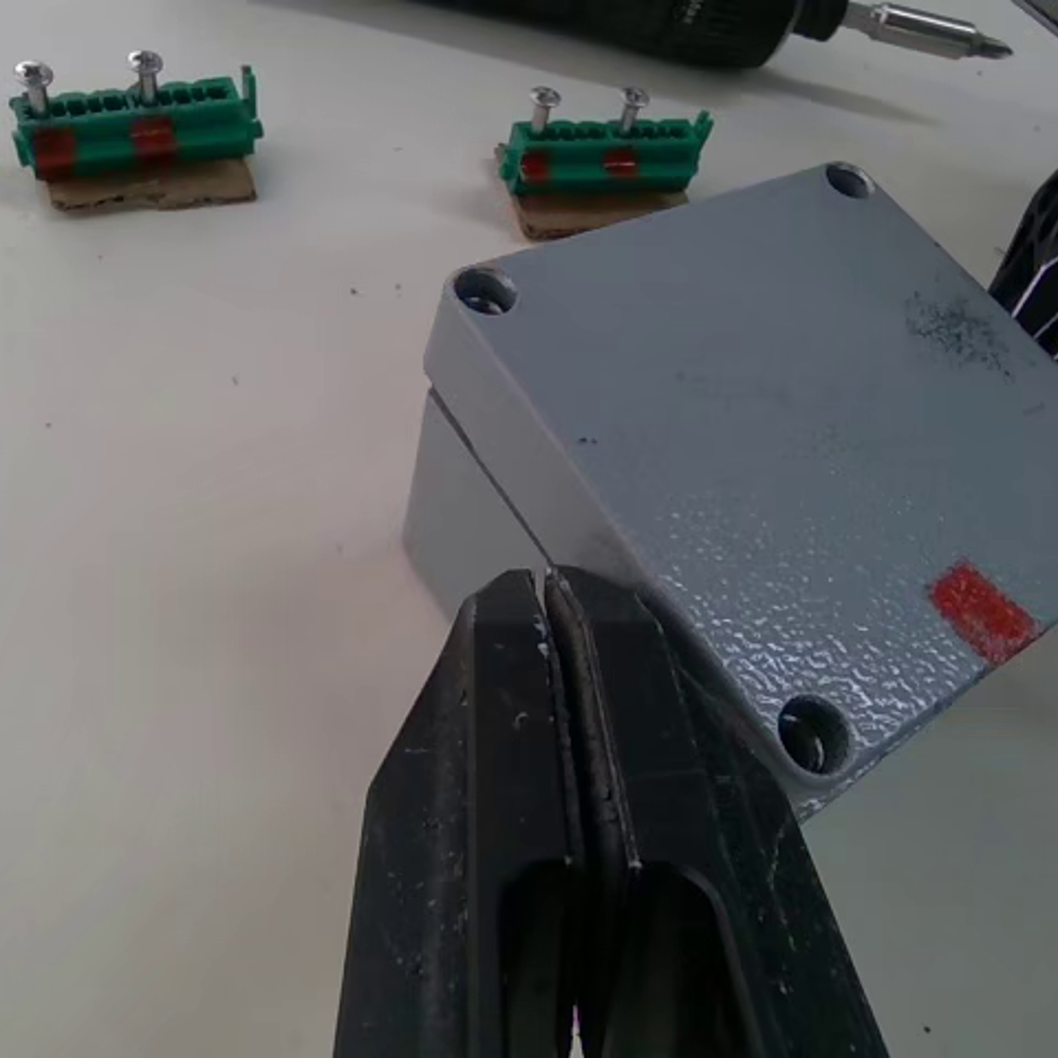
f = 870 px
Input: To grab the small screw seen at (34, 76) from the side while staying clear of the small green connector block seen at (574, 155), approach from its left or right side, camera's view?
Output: left
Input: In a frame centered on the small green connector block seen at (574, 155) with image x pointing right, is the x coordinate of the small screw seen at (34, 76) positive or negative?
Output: negative
